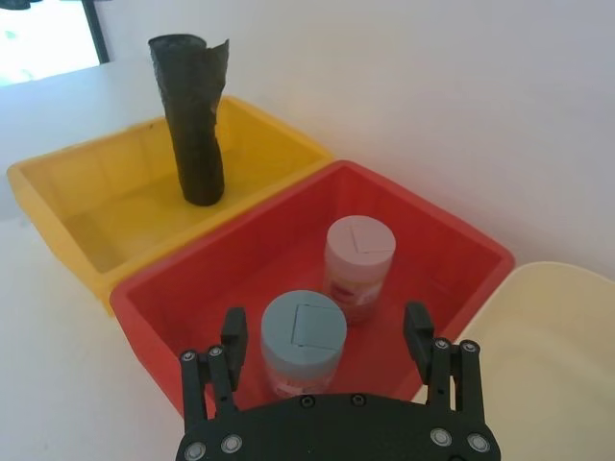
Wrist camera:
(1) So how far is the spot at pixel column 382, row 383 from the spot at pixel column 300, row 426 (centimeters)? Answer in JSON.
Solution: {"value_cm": 21.4}
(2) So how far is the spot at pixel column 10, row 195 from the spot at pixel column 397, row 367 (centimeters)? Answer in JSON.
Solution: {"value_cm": 43.8}
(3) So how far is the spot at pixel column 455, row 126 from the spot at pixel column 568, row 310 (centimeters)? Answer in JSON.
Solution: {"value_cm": 18.7}
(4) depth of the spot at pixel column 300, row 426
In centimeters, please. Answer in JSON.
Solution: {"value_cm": 10.3}
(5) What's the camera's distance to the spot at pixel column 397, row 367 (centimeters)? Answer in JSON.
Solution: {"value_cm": 30.6}
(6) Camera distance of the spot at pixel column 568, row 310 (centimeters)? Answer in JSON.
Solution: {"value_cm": 29.9}
